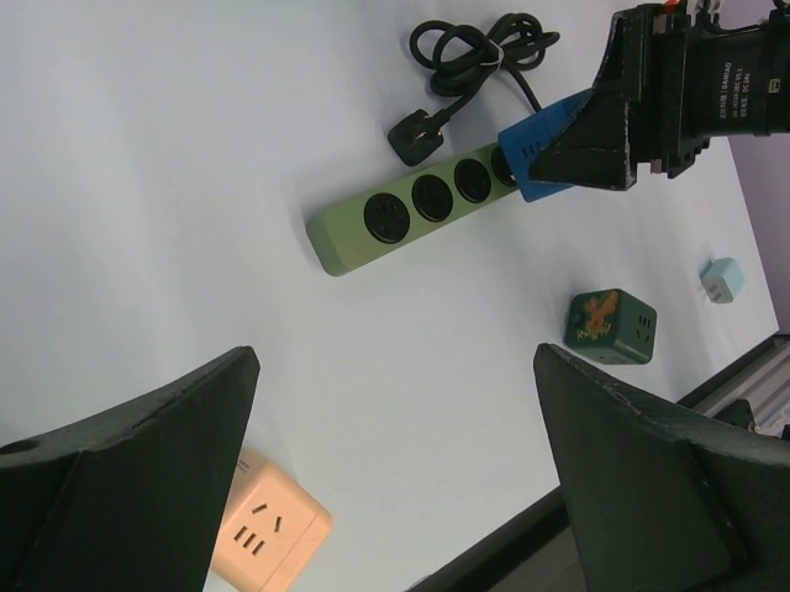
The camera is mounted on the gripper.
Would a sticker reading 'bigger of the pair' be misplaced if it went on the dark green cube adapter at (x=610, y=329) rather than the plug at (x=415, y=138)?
no
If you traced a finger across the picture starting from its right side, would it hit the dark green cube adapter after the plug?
no
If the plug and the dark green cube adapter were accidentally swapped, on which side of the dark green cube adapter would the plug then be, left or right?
right
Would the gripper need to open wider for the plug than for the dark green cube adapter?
no
